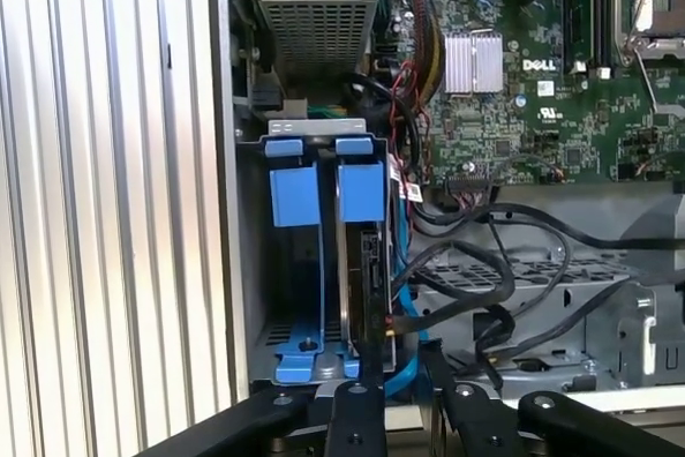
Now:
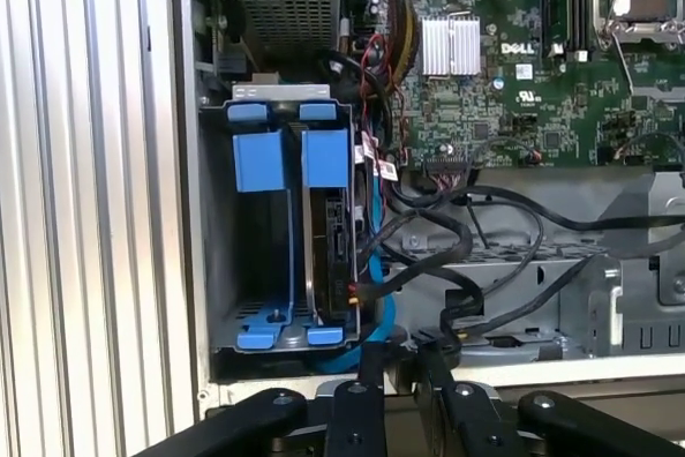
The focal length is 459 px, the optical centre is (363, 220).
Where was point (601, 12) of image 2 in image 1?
[623, 27]
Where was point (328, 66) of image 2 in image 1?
[352, 87]
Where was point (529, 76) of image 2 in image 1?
[551, 93]
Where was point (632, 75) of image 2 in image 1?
[655, 92]
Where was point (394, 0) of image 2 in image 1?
[422, 24]
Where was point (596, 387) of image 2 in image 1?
[629, 417]
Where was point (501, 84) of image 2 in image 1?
[522, 102]
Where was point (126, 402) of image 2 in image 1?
[150, 419]
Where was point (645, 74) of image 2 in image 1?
[666, 89]
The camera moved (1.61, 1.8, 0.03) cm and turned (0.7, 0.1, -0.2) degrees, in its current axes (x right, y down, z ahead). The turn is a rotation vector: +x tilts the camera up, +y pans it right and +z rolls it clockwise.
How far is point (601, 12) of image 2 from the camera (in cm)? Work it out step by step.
Match in image 1: (623, 27)
Lens distortion: small
Corrected for the turn = (623, 27) rotated by (-0.7, -0.1, 0.2) degrees = (621, 35)
Disparity in y = 35 - 12 = 23 px
Pixels from centre = 35 - 220 = -185 px
Depth = (focal length * move down - pixels from centre * move ahead) / disparity = (459 * 1.8 - (-185) * 0.03) / 23 = (826.2 - (-5.55)) / 23 = 831.75 / 23 = 36.2 cm
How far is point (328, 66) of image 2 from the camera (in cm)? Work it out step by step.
Match in image 1: (352, 87)
Lens distortion: small
Corrected for the turn = (352, 87) rotated by (-0.7, -0.1, 0.2) degrees = (352, 93)
Disparity in y = 93 - 66 = 27 px
Pixels from centre = 93 - 220 = -127 px
Depth = (focal length * move down - pixels from centre * move ahead) / disparity = (459 * 1.8 - (-127) * 0.03) / 27 = (826.2 - (-3.81)) / 27 = 830.01 / 27 = 30.7 cm
